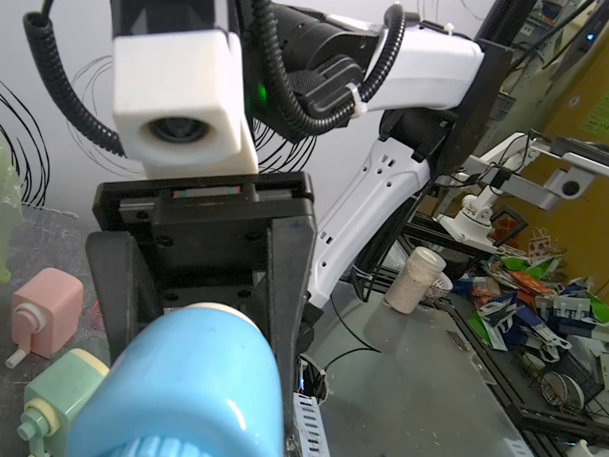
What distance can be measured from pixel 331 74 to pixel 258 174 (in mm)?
103

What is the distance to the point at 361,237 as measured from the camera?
469 millimetres

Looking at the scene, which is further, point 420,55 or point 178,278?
point 420,55

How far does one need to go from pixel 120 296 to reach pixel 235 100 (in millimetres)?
87

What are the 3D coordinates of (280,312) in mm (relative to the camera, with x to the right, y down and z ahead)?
(-10, 31, 148)

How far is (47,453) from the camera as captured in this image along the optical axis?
310 millimetres

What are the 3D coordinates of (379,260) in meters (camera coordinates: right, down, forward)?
(0.151, 0.069, 0.851)

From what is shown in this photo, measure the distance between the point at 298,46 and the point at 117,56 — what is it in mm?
181

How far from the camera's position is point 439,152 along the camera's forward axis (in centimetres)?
45.9

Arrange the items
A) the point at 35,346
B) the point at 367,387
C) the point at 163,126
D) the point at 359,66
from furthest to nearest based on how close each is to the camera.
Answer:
1. the point at 367,387
2. the point at 35,346
3. the point at 359,66
4. the point at 163,126

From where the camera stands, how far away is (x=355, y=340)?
2.269ft

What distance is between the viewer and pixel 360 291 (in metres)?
0.825

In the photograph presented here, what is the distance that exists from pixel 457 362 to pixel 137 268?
76.4 centimetres

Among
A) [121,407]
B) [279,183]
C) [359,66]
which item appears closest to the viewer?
[121,407]

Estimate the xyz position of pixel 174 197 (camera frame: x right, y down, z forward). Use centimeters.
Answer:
(-6.0, -1.3, 16.5)

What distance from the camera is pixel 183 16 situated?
99mm

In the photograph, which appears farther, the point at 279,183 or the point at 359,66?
the point at 359,66

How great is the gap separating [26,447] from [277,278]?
352 millimetres

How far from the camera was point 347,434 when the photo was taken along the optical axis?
0.508m

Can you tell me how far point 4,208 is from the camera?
334 mm

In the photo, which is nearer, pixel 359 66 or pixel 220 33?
pixel 220 33

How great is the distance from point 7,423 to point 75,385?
10.2 centimetres

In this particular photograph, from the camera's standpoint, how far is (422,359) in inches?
29.00
